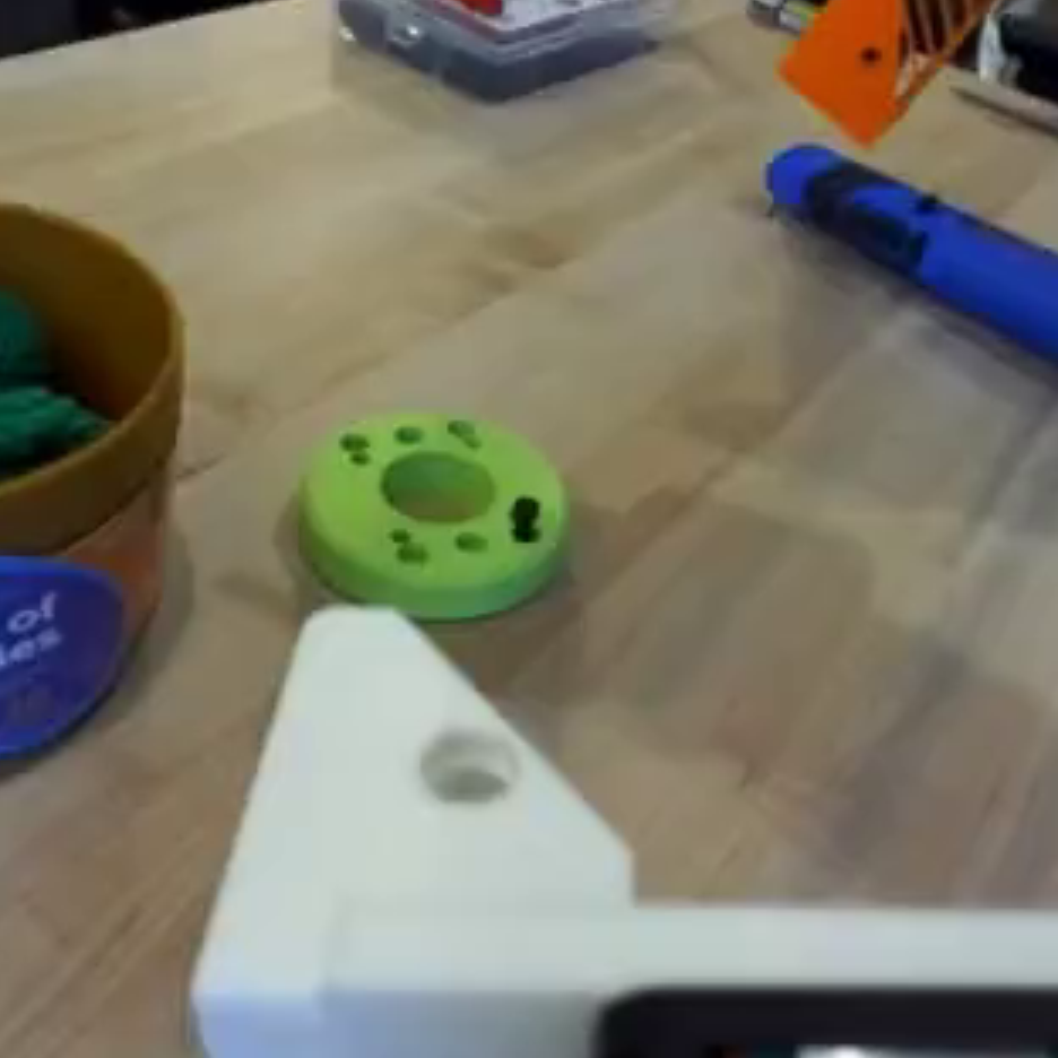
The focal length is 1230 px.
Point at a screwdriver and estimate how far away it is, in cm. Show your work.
Location: (995, 276)
Edge pixels: (943, 304), (984, 222)
Size in the image = √((984 − 943)² + (304 − 222)²) = 92 px
Physical size ≈ 4.4 cm
Distance from the camera = focal length × physical size / size in the image = 1230 × 4.4 / 92 = 58.8 cm
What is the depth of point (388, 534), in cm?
38.6
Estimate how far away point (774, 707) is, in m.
0.386
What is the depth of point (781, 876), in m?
0.336
